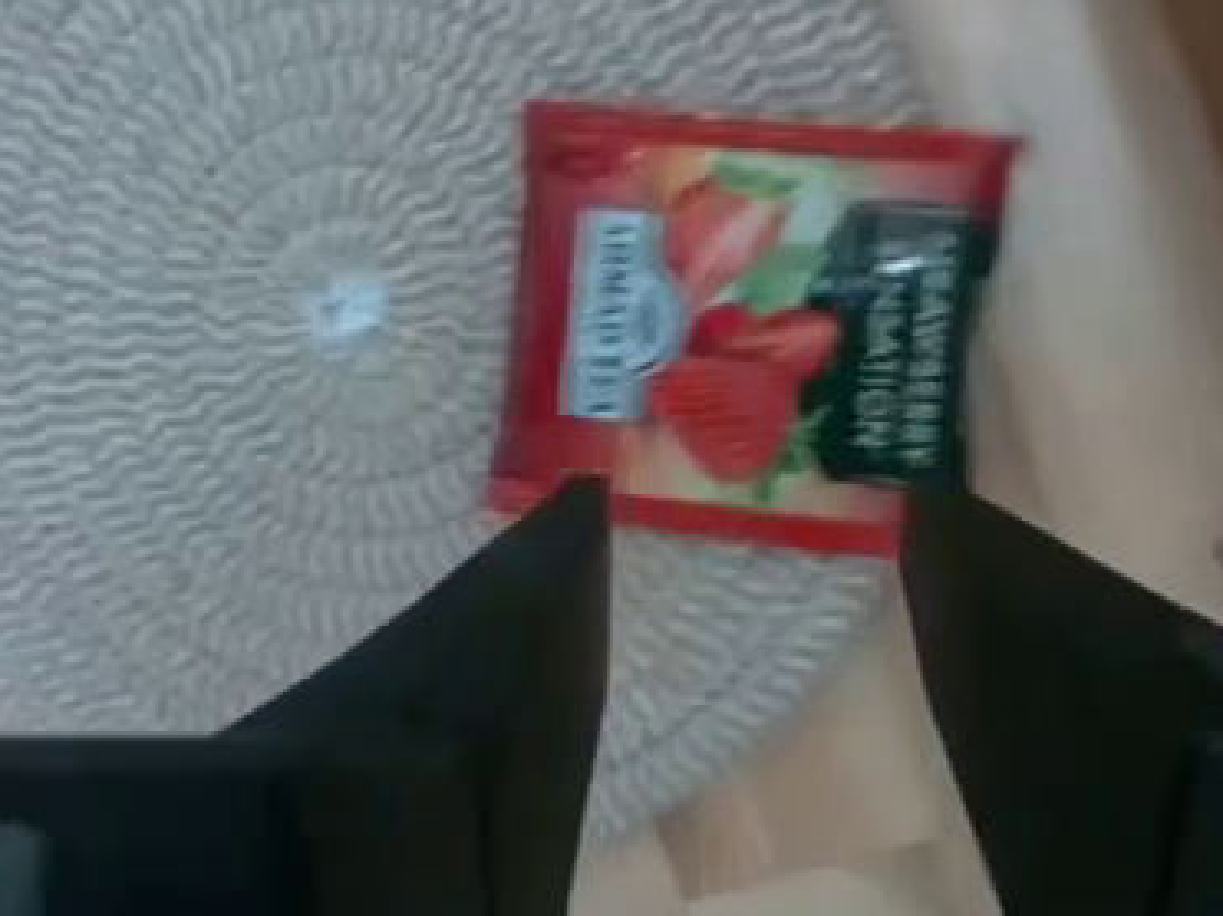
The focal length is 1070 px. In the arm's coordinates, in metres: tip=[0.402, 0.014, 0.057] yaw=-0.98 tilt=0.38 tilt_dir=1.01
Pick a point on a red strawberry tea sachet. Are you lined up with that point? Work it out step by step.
Red strawberry tea sachet: at (753, 252)
Spot straight below the gripper: (782, 447)
Gap right in the picture ≈ -0.004 m
Gap up in the picture ≈ 0.029 m
Picture right, in the arm's axes = (cos(yaw), sin(yaw)) = (cos(-0.98), sin(-0.98)) = (0.557, -0.830)
Picture up, in the arm's axes = (-sin(yaw), cos(yaw)) = (0.830, 0.557)
Move = gap right × picture right + gap up × picture up = -0.004 × (0.557, -0.830) + 0.029 × (0.830, 0.557) = (0.022, 0.019) m
New position = tip + move = (0.402, 0.014) + (0.022, 0.019) = (0.424, 0.033) m
Distance to move = √(0.022² + 0.019²) = 0.029 m
Lined up (within 0.02 m)? 0.029 ≥ 0.02, so no
